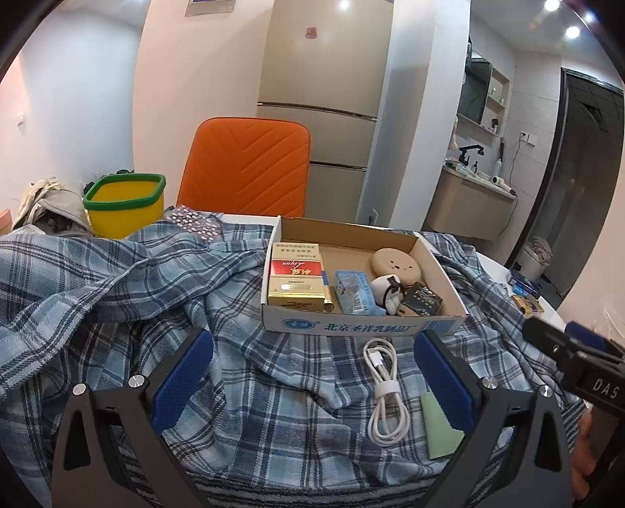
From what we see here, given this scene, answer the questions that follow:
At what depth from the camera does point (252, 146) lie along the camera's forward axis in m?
0.56

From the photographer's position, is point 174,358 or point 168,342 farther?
point 168,342

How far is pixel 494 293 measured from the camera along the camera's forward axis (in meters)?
0.29

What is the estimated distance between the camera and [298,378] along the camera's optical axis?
18.3 cm

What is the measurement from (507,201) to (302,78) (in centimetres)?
157.4

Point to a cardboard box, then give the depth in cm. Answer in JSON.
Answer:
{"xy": [367, 324], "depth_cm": 22.8}

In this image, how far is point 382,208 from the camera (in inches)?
54.41

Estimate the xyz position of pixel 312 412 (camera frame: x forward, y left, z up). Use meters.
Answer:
(0.161, -0.001, -0.119)

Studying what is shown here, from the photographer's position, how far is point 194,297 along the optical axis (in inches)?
8.82

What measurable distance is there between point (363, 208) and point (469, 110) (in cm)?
117.7

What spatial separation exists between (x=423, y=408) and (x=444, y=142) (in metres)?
1.31

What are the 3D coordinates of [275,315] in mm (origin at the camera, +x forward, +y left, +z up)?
(219, 34, -51)

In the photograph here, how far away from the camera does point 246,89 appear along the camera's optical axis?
3.662 feet

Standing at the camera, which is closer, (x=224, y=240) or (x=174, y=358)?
(x=174, y=358)

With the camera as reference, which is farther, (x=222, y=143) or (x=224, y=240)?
(x=222, y=143)

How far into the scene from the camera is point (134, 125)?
1068 mm

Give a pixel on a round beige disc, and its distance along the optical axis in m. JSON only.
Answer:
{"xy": [397, 266], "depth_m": 0.341}

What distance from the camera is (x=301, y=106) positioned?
831mm

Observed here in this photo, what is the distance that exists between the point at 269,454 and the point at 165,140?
5.494 feet

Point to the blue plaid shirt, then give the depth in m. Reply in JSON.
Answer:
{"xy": [129, 281], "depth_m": 0.163}
